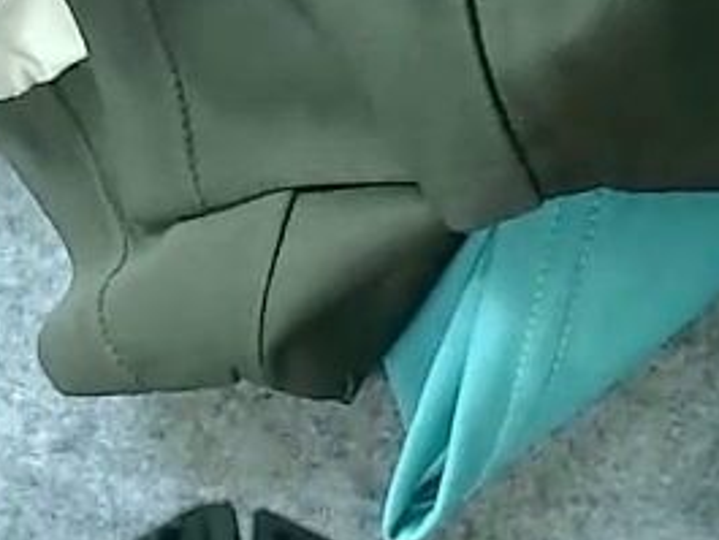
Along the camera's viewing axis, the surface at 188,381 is 0.200 meters out.
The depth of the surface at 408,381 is 0.209 meters.
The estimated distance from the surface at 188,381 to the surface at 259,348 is 0.017 meters.
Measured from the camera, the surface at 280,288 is 0.189 meters away.
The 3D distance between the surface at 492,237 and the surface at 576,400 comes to 0.030 meters.
